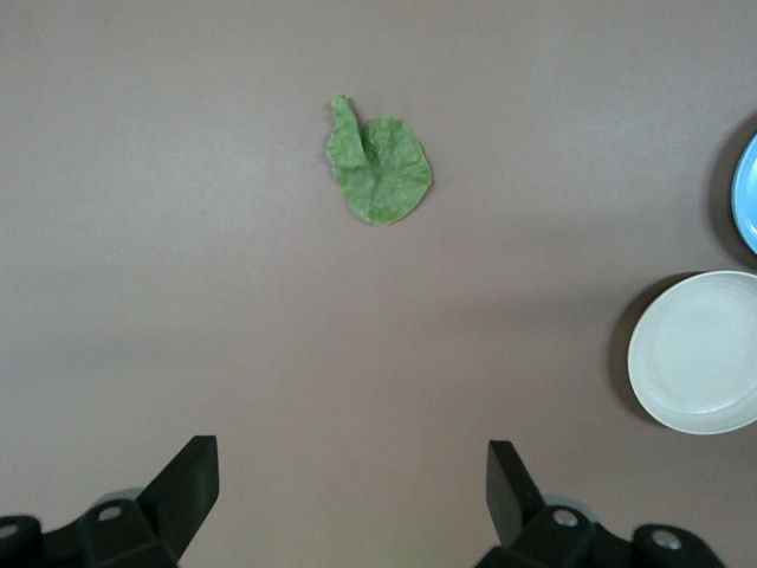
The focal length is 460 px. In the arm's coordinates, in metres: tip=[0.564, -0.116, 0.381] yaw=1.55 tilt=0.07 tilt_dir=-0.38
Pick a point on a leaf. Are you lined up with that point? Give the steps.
Leaf: at (382, 170)
Spot straight below the gripper: (381, 290)
Offset right in the image: about 0.004 m
Offset up in the image: about 0.137 m
Image right, in the arm's axes = (cos(yaw), sin(yaw)) = (cos(1.55), sin(1.55)) = (0.021, 1.000)
Image up, in the arm's axes = (-sin(yaw), cos(yaw)) = (-1.000, 0.021)
Move = offset right * image right + offset up * image up = 0.004 * (0.021, 1.000) + 0.137 * (-1.000, 0.021) = (-0.137, 0.007) m
New position = tip + move = (0.564, -0.116) + (-0.137, 0.007) = (0.427, -0.109) m
Length of the move = sqrt((-0.137)^2 + 0.007^2) = 0.137 m
Lined up (within 0.02 m)? 0.137 >= 0.02, so no
